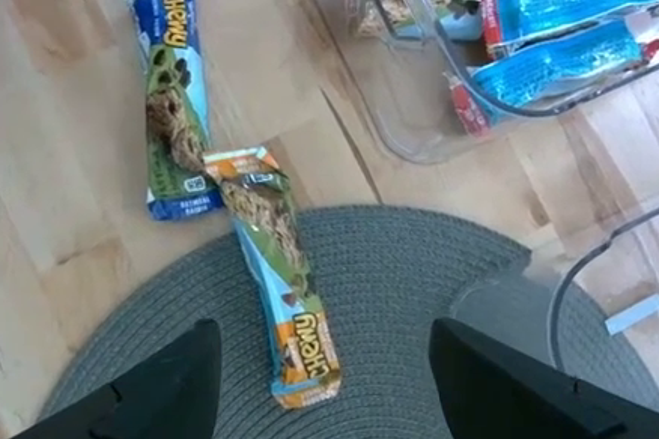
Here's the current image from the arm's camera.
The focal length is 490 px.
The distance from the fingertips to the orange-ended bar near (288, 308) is 13.1 centimeters.
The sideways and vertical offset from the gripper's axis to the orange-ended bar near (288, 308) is 1.3 centimeters left and 4.9 centimeters down.
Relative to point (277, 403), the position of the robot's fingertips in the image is higher.
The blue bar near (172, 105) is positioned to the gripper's left.
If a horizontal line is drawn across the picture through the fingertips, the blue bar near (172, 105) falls above it.
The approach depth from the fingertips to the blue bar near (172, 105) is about 16.0 centimeters.
